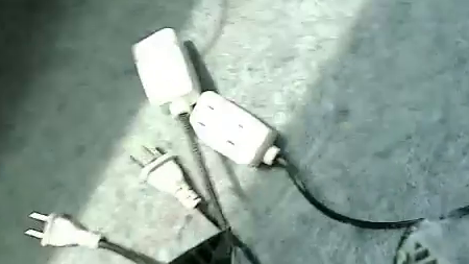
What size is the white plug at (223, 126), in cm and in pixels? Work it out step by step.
Actual size ≈ 5.7 cm
Edges: (195, 108), (274, 158)
Size in pixels = √((274 - 195)² + (158 - 108)²) = 93 px
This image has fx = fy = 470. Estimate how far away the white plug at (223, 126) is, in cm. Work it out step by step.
Depth = focal length × actual size / size in pixels = 470 × 5.7 / 93 = 28.8 cm
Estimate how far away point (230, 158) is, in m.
0.29
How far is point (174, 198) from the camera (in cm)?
30.5
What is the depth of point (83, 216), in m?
0.32
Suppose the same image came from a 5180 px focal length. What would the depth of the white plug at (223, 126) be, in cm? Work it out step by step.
Depth = focal length × actual size / size in pixels = 5180 × 5.7 / 93 = 317.5 cm
